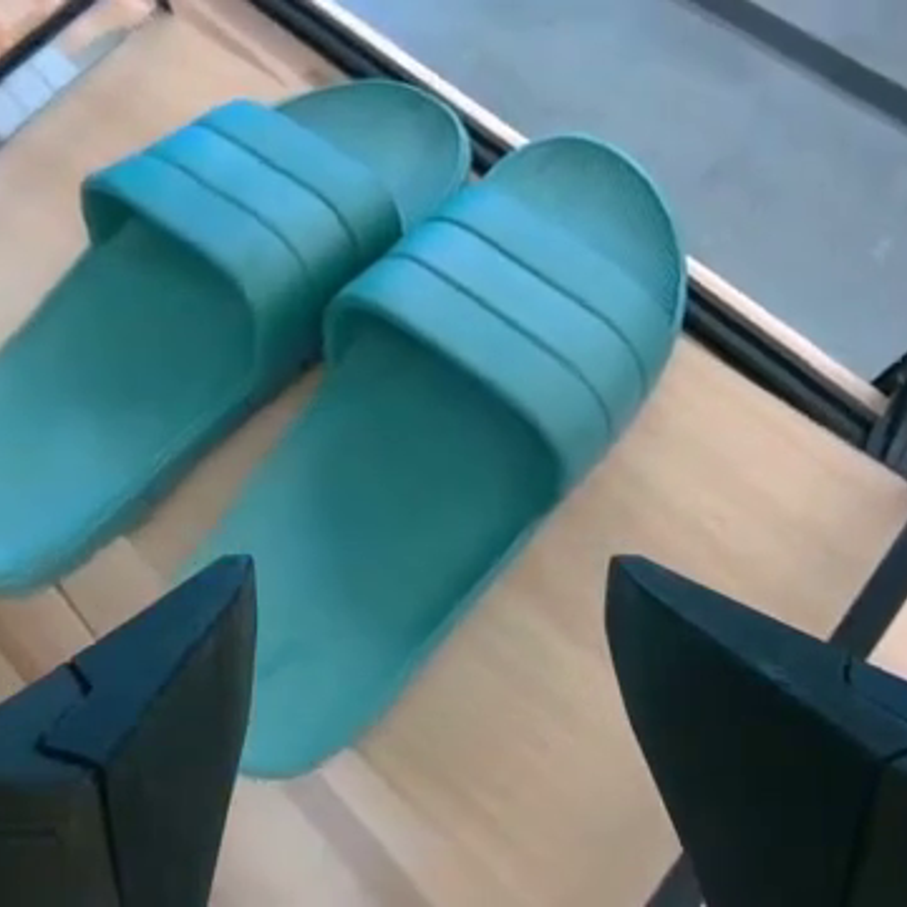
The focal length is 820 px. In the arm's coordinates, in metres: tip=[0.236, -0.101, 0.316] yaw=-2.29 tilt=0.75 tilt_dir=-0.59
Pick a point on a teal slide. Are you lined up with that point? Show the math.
Teal slide: at (263, 202)
Where the gripper would land if lowered straight down: (472, 712)
Offset right in the picture ≈ -0.063 m
Offset up in the picture ≈ 0.161 m
Picture right, in the arm's axes = (cos(yaw), sin(yaw)) = (cos(-2.29), sin(-2.29)) = (-0.659, -0.752)
Picture up, in the arm's axes = (-sin(yaw), cos(yaw)) = (0.752, -0.659)
Move = offset right * picture right + offset up * picture up = -0.063 * (-0.659, -0.752) + 0.161 * (0.752, -0.659) = (0.163, -0.059) m
Target = tip + move = (0.236, -0.101) + (0.163, -0.059) = (0.399, -0.160) m
Distance to move = sqrt(0.163^2 + (-0.059)^2) = 0.173 m
Lined up (within 0.02 m)? 0.173 >= 0.02, so no
